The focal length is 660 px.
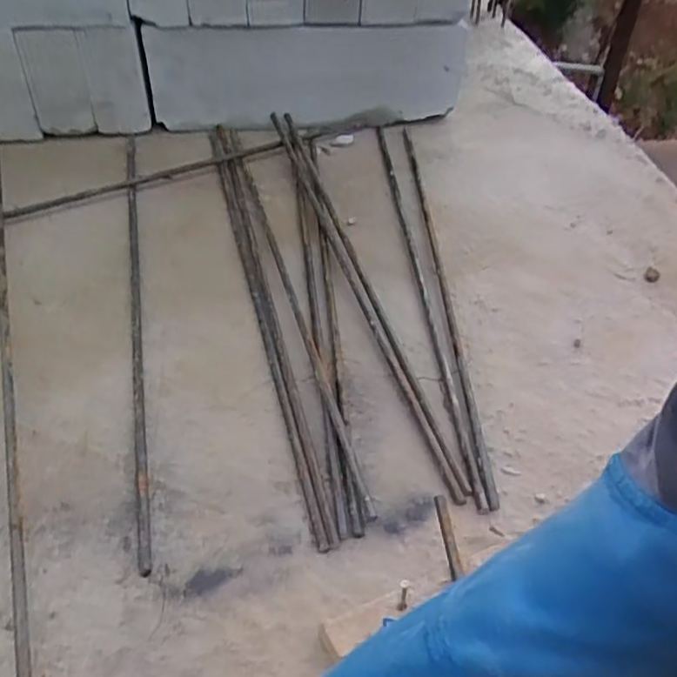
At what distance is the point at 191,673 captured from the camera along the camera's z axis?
578mm

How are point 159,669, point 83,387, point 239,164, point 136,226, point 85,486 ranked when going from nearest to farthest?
point 159,669 < point 85,486 < point 83,387 < point 136,226 < point 239,164

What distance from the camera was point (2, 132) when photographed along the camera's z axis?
127.8 cm

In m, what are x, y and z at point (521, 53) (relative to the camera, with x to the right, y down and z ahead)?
(0.458, -0.713, 1.664)

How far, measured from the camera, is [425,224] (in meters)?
1.08

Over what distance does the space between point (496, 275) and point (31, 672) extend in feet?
2.55

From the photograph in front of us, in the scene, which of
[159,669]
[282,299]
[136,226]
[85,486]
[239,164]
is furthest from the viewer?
[239,164]

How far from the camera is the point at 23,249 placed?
39.31 inches

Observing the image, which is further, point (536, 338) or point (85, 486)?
point (536, 338)

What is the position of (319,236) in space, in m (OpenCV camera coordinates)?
(-0.030, -0.162, 1.053)

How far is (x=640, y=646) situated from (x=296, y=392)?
0.59 metres

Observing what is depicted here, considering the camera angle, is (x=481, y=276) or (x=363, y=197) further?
(x=363, y=197)

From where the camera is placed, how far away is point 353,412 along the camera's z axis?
802mm

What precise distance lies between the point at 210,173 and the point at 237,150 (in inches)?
3.68

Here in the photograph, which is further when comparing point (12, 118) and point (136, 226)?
point (12, 118)

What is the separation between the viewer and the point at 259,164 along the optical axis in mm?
1232

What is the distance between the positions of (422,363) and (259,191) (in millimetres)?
484

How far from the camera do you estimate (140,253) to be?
103.8 cm

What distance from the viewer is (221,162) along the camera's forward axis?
4.008 ft

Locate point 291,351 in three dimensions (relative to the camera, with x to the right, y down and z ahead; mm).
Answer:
(-61, 17, 875)

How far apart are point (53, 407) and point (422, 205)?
2.165ft

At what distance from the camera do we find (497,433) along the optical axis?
2.603 feet

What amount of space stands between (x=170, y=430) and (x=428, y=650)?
1.684 ft
